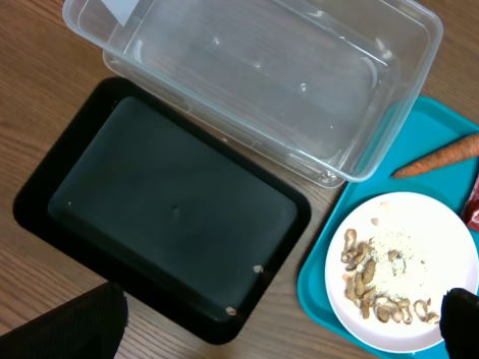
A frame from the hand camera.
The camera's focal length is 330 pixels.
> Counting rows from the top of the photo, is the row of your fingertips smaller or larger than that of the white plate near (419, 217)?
larger
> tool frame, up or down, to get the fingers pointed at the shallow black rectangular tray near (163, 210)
down
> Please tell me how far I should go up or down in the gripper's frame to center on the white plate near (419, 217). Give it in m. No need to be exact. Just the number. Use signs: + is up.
-0.14
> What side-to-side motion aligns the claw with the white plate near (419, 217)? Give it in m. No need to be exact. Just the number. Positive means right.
0.16
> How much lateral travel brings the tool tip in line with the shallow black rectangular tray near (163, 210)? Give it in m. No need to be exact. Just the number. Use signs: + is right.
-0.14
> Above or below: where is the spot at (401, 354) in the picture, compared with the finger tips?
below
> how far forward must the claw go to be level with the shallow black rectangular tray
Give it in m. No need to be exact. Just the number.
0.26
